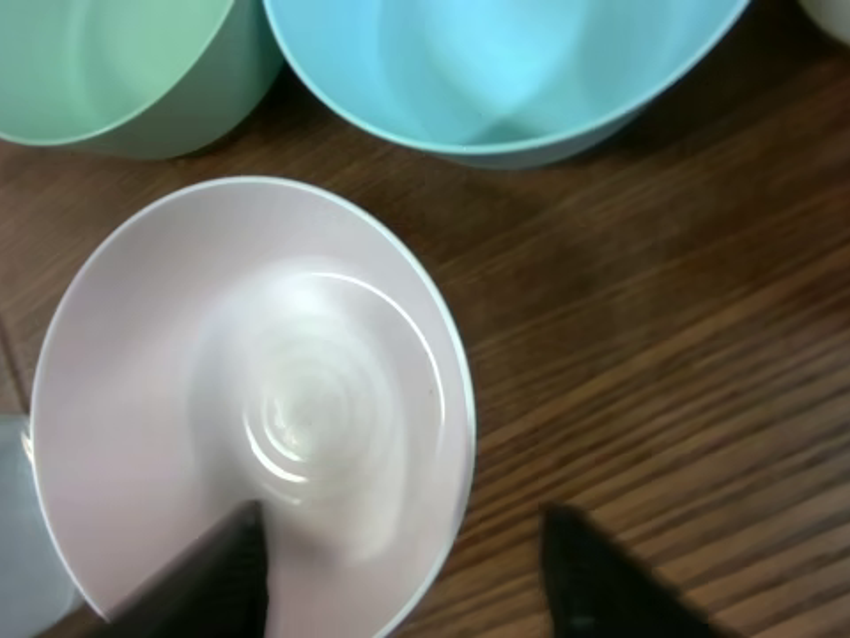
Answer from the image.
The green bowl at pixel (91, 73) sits 0.208 m from the gripper's fingertips.
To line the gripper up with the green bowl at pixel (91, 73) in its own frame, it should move 0.122 m left and 0.066 m up.
